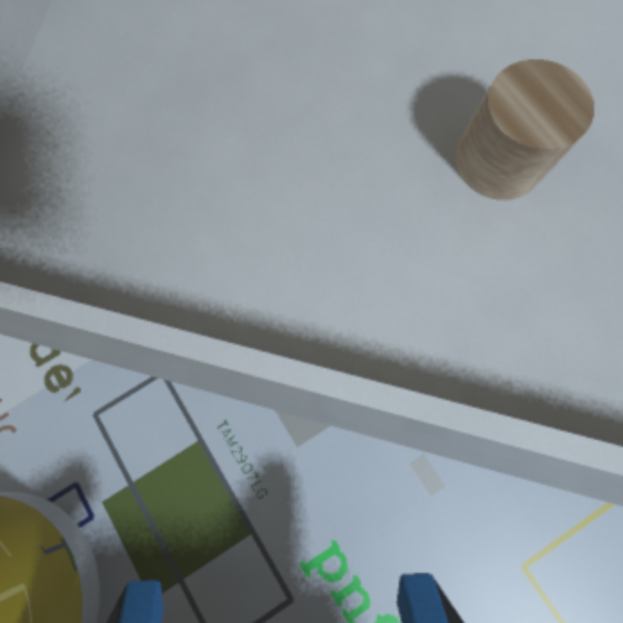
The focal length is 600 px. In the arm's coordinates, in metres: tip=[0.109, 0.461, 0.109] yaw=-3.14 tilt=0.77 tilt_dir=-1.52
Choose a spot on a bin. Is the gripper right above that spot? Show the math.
Bin: at (315, 122)
Spot straight below the gripper: (281, 548)
Offset right in the image: about 0.015 m
Offset up in the image: about 0.131 m
Image right, in the arm's axes = (cos(yaw), sin(yaw)) = (cos(-3.14), sin(-3.14)) = (-1.000, -0.002)
Image up, in the arm's axes = (-sin(yaw), cos(yaw)) = (0.002, -1.000)
Move = offset right * image right + offset up * image up = 0.015 * (-1.000, -0.002) + 0.131 * (0.002, -1.000) = (-0.015, -0.131) m
New position = tip + move = (0.109, 0.461) + (-0.015, -0.131) = (0.094, 0.330) m
Length of the move = sqrt((-0.015)^2 + (-0.131)^2) = 0.132 m
Lined up (within 0.02 m)? 0.132 >= 0.02, so no
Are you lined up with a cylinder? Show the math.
Cylinder: at (523, 128)
Spot straight below the gripper: (281, 548)
Offset right in the image: about 0.069 m
Offset up in the image: about 0.107 m
Image right, in the arm's axes = (cos(yaw), sin(yaw)) = (cos(-3.14), sin(-3.14)) = (-1.000, -0.002)
Image up, in the arm's axes = (-sin(yaw), cos(yaw)) = (0.002, -1.000)
Move = offset right * image right + offset up * image up = 0.069 * (-1.000, -0.002) + 0.107 * (0.002, -1.000) = (-0.069, -0.107) m
New position = tip + move = (0.109, 0.461) + (-0.069, -0.107) = (0.040, 0.354) m
Length of the move = sqrt((-0.069)^2 + (-0.107)^2) = 0.127 m
Lined up (within 0.02 m)? 0.127 >= 0.02, so no
